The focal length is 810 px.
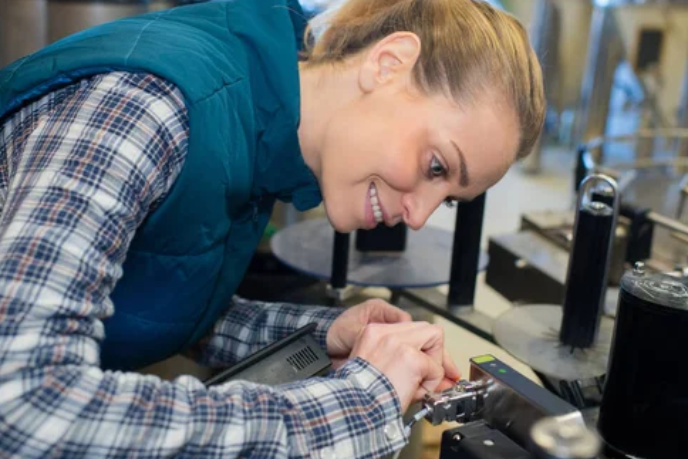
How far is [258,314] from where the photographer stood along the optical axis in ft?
3.52

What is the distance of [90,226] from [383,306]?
0.45 meters

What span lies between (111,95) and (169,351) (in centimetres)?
35

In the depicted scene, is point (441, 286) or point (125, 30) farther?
point (441, 286)

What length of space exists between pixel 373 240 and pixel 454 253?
149 mm

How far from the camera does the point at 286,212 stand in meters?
2.14

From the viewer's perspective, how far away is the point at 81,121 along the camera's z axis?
0.65 m

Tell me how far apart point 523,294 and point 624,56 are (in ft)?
10.3

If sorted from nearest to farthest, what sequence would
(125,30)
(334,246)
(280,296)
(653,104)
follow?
(125,30) → (334,246) → (280,296) → (653,104)

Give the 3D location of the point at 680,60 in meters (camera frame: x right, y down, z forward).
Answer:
(1.72, -0.86, 4.16)

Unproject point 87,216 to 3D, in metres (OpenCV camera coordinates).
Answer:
(-0.20, -0.01, 0.61)

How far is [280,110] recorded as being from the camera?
871mm

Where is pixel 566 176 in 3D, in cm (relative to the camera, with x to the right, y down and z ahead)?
(112, -27, 409)

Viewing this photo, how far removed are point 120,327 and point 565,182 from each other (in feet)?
11.3

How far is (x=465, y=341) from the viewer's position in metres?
1.11

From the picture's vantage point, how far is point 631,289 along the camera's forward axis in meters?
0.77

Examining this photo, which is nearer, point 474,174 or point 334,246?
point 474,174

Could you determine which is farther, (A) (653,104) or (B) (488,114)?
(A) (653,104)

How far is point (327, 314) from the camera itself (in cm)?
102

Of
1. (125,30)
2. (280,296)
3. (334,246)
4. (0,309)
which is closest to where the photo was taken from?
(0,309)

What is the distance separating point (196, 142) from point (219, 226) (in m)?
0.13

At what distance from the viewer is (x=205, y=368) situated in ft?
3.68

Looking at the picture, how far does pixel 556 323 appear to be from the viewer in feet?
3.44
